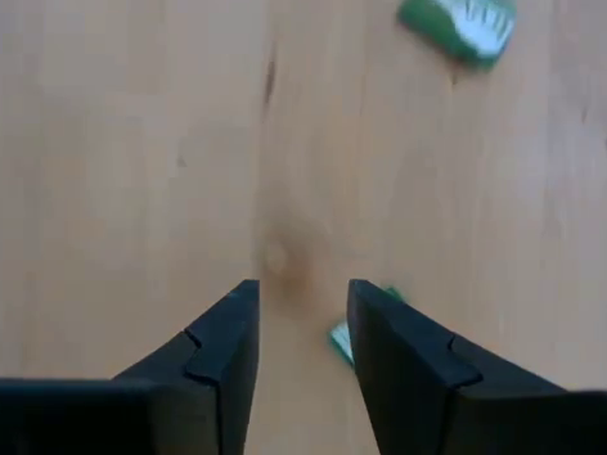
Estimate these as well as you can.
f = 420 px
<question>Lateral shift needed to align the end effector with the green packet at (x=464, y=19), in centimeters? Number only. Use signs: + is right.</question>
<answer>9.0</answer>
<question>Forward gap along the tool axis between gripper tips and the green packet at (x=464, y=19), in centimeters? Number only.</question>
<answer>12.2</answer>
<question>How much up or down, in end-effector terms, separates the jaws' aim from the green packet at (x=464, y=19), in centimeters? Number only. Positive means down.</question>
<answer>-8.2</answer>
